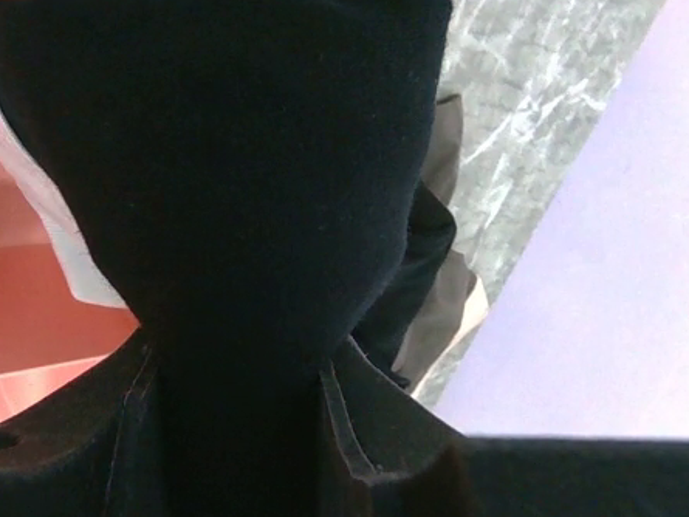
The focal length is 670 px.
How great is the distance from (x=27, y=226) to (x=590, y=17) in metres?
0.313

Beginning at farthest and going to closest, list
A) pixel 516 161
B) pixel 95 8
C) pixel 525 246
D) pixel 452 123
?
pixel 525 246, pixel 516 161, pixel 452 123, pixel 95 8

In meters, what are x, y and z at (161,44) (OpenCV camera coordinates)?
(-0.025, -0.030, 0.090)

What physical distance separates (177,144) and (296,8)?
0.082 ft

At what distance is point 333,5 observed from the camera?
0.092m

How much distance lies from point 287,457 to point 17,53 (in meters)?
0.074

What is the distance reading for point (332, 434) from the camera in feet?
0.248

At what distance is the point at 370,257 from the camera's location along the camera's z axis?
4.16 inches

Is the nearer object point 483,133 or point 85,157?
point 85,157

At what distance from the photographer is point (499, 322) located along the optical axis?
0.483 meters

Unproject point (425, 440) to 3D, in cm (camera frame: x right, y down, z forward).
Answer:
(0.8, 2.0, 7.5)

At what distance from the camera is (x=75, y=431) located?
73mm

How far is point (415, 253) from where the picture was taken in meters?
0.280

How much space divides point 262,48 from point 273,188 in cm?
1.9

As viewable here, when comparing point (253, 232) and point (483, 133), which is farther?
point (483, 133)

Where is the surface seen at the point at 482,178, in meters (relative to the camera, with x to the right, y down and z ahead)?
(0.076, -0.045, 0.384)

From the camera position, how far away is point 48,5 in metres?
0.089

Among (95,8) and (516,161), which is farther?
(516,161)

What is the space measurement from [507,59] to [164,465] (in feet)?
0.987

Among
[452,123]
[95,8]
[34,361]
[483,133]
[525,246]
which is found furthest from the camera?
[525,246]

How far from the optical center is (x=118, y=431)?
0.242 feet

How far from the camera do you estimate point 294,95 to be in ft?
0.304

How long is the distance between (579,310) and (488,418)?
99 millimetres
